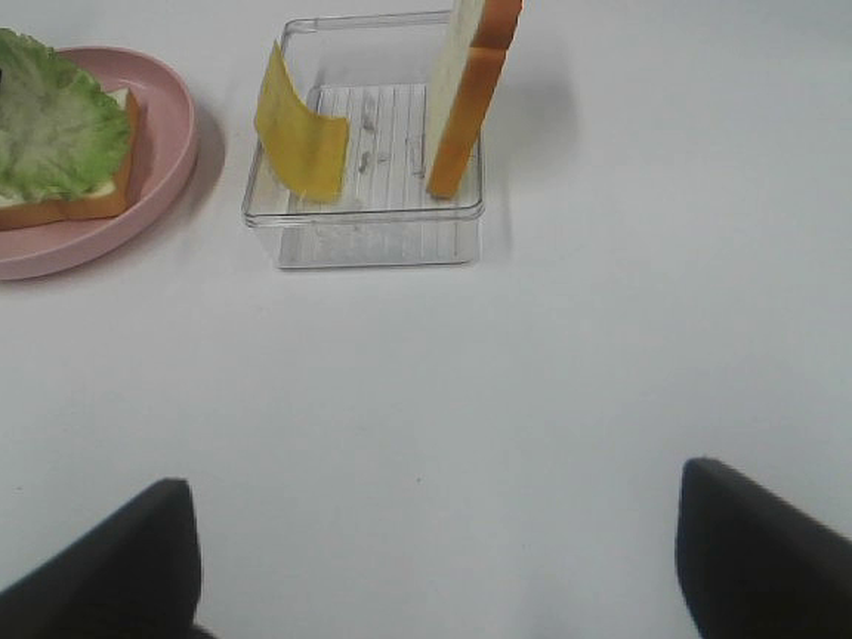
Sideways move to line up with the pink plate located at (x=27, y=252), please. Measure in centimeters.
left by 24.0 cm
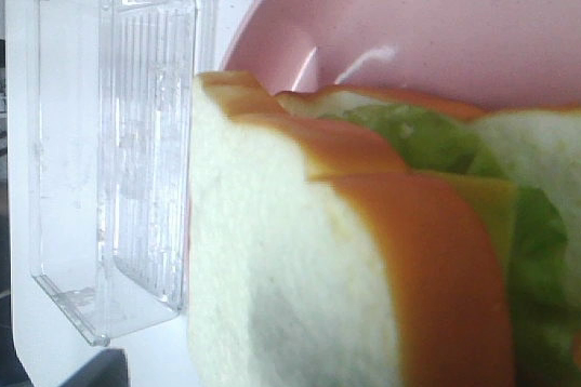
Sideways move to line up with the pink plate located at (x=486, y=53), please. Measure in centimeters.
right by 6.0 cm
